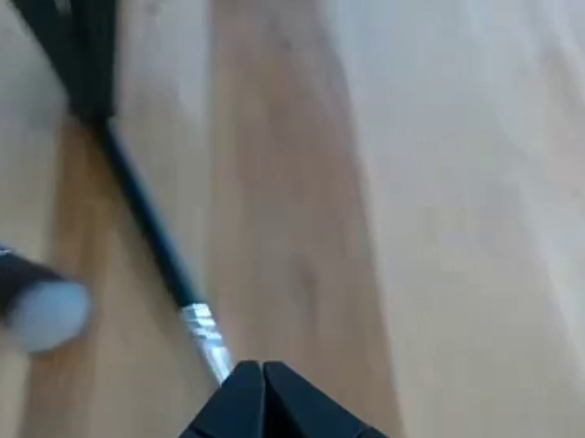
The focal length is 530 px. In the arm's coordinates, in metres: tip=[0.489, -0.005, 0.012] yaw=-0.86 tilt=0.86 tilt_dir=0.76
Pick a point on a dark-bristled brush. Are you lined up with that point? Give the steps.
Dark-bristled brush: at (37, 301)
Where the gripper would land if lowered vertically: (267, 401)
Error right in the picture ~ -0.053 m
Error up in the picture ~ 0.019 m
Picture right, in the arm's axes = (cos(yaw), sin(yaw)) = (cos(-0.86), sin(-0.86)) = (0.652, -0.758)
Picture up, in the arm's axes = (-sin(yaw), cos(yaw)) = (0.758, 0.652)
Move = error right * picture right + error up * picture up = -0.053 * (0.652, -0.758) + 0.019 * (0.758, 0.652) = (-0.020, 0.053) m
Goal = tip + move = (0.489, -0.005) + (-0.020, 0.053) = (0.469, 0.048) m
Length of the move = sqrt((-0.020)**2 + 0.053**2) = 0.057 m
Lined up (within 0.02 m)? 0.057 >= 0.02, so no
